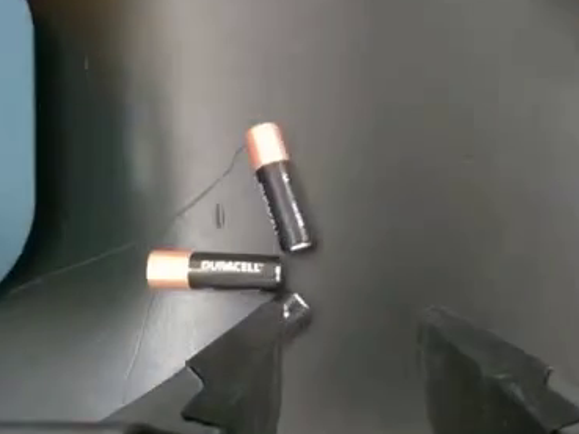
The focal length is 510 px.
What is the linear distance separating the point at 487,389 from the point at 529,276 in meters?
0.13

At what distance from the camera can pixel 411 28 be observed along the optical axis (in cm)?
21.0

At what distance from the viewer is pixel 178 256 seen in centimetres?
19.5

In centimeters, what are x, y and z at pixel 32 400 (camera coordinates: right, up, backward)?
(-10.1, -7.2, -19.7)

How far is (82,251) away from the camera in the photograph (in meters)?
0.21

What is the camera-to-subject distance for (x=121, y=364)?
0.20m

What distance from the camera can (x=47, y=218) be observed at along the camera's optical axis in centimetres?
21.1

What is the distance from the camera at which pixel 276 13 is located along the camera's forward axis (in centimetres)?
21.7

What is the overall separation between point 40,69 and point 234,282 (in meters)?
0.13

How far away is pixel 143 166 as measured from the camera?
0.691ft

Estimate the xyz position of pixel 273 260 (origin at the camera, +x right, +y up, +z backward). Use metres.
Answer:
(-0.006, -0.017, -0.190)

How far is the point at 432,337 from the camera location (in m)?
0.09

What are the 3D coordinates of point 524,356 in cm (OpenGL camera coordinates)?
(3.6, -2.2, -7.6)

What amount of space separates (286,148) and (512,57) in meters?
0.10

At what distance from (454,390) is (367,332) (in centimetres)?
10.8

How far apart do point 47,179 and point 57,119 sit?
0.03 m

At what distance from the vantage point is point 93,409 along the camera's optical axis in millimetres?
194

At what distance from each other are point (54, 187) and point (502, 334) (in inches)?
7.37
